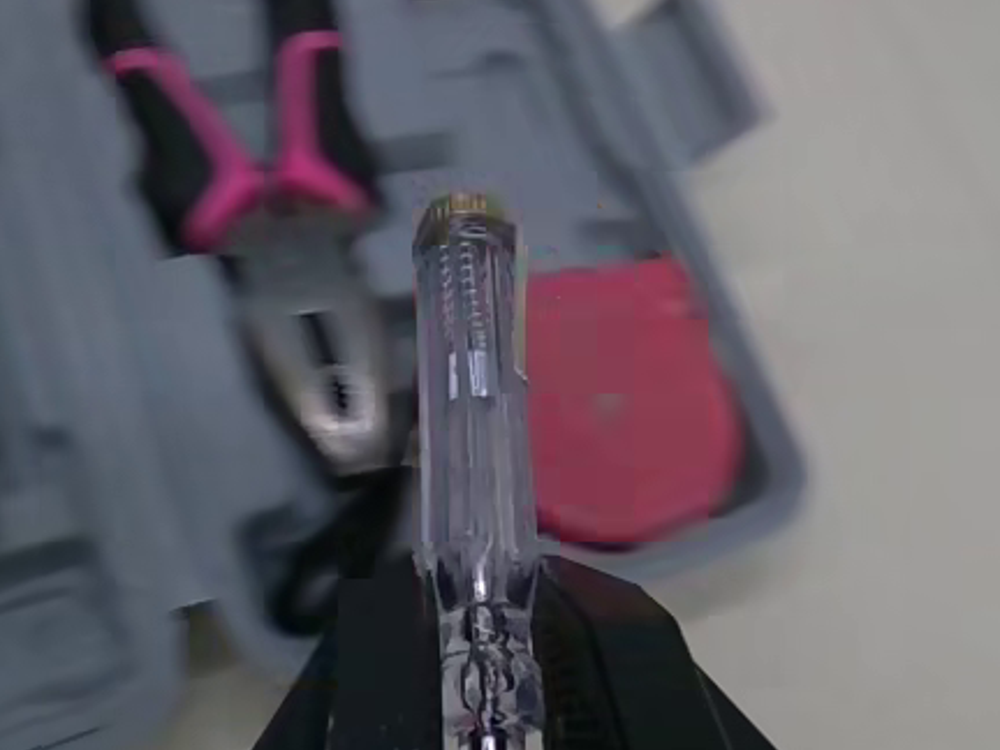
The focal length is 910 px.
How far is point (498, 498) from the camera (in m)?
0.103
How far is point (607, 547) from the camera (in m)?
0.169
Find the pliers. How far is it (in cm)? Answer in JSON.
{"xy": [281, 225], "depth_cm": 17.5}
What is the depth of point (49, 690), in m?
0.142
